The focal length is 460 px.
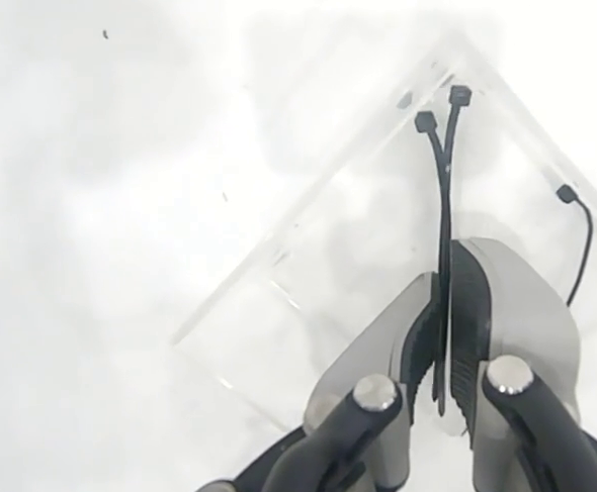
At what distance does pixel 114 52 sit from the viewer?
14.3cm

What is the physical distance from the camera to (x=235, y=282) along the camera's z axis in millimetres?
155

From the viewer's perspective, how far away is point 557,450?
0.06m

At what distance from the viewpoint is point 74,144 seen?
15.7 centimetres

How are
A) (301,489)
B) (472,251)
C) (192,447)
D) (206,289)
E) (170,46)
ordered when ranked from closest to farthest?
1. (301,489)
2. (472,251)
3. (170,46)
4. (206,289)
5. (192,447)

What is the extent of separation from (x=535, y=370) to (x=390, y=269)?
6.2 cm

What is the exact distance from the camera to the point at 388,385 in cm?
8.3

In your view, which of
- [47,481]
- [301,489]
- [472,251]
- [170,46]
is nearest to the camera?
[301,489]

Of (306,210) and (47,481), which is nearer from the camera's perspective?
(306,210)

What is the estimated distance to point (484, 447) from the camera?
0.244 ft

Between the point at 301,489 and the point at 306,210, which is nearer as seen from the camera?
the point at 301,489

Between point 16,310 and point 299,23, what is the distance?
13.5cm

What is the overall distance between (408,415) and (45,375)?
15.3cm

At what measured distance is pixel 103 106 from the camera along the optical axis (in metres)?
0.15

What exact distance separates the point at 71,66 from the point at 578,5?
0.441 ft

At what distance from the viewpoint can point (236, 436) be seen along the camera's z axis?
0.578 ft

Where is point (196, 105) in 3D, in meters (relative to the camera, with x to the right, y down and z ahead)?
(-0.025, -0.038, 0.140)

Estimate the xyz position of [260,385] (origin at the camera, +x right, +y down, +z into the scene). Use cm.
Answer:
(-1.1, 4.9, 16.5)

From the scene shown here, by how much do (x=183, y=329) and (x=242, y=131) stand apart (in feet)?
0.23

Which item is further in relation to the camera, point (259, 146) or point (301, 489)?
point (259, 146)

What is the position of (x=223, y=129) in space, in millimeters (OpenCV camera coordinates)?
(-18, -32, 140)

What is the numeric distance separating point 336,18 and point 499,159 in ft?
0.18

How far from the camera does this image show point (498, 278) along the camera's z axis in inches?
3.61
